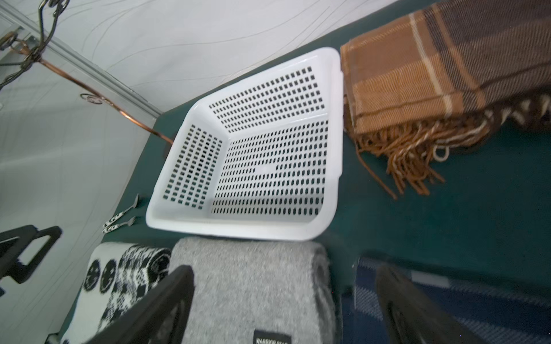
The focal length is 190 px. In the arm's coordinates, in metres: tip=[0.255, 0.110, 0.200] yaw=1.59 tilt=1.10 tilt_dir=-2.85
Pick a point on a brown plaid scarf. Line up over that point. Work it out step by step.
Brown plaid scarf: pixel (450, 70)
Where the gripper would land: (350, 294)
Gap right in the image ≈ 0.184 m
Gap up in the image ≈ 0.236 m
Image right, in the arm's axes = (cos(yaw), sin(yaw)) = (cos(1.59), sin(1.59)) = (-0.019, 1.000)
Image up, in the arm's axes = (-sin(yaw), cos(yaw)) = (-1.000, -0.019)
Move = gap right × image right + gap up × image up = 0.184 × (-0.019, 1.000) + 0.236 × (-1.000, -0.019) = (-0.239, 0.180) m
Target = tip + move = (0.255, 0.110) + (-0.239, 0.180) = (0.016, 0.290) m
Distance to move = √((-0.239)² + 0.180²) = 0.299 m
Lined up already (within 0.02 m)? 0.299 ≥ 0.02, so no
